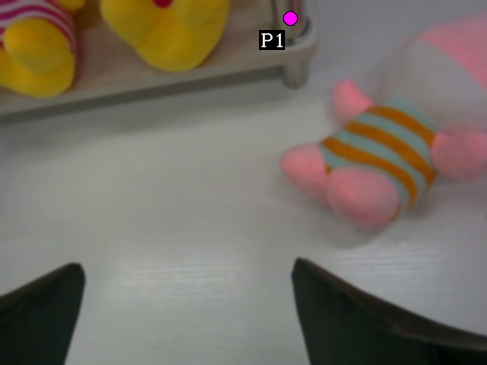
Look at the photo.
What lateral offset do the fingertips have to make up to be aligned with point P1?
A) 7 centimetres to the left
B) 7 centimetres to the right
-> B
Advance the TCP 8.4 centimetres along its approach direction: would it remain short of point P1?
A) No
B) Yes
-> B
